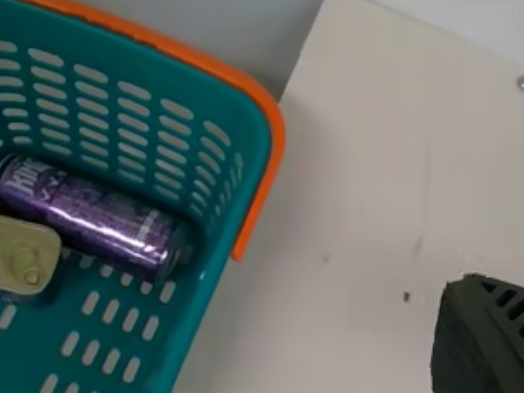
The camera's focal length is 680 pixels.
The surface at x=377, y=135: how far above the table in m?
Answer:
The surface at x=377, y=135 is 0.000 m above the table.
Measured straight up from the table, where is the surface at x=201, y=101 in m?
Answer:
The surface at x=201, y=101 is 0.017 m above the table.
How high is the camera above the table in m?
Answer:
The lens's height over the table is 0.403 m.
